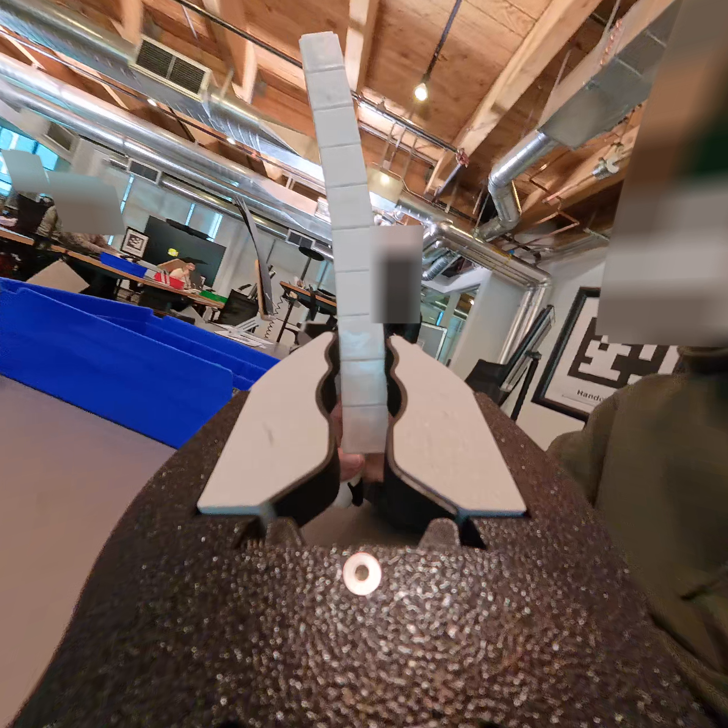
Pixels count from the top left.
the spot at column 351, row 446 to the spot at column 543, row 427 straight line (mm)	3463
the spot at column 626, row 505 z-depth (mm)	319
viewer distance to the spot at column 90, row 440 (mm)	284
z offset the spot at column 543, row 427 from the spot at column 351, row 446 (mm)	2904
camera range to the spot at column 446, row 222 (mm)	3564
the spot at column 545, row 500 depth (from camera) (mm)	64
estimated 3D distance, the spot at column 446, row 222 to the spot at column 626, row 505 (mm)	3776
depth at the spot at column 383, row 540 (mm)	304
